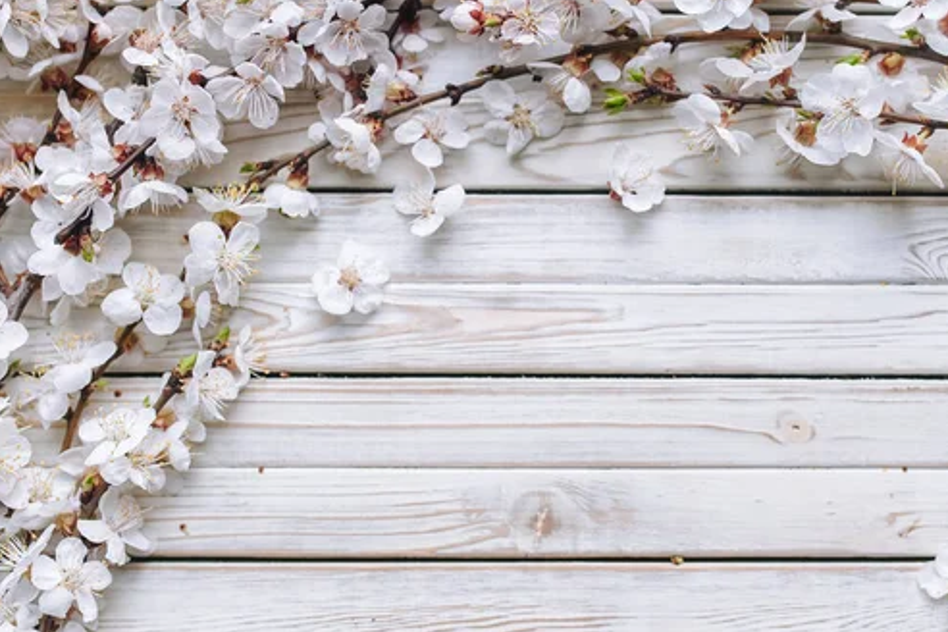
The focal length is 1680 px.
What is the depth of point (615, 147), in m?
0.514
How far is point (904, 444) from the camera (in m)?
0.511
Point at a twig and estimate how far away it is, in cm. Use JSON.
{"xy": [91, 386], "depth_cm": 50.6}
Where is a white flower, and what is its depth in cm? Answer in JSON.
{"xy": [79, 263], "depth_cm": 49.5}
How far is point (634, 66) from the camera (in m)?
0.507
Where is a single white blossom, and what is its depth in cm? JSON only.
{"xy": [844, 106], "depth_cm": 49.5}
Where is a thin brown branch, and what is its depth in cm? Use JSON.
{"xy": [900, 120], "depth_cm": 49.7}
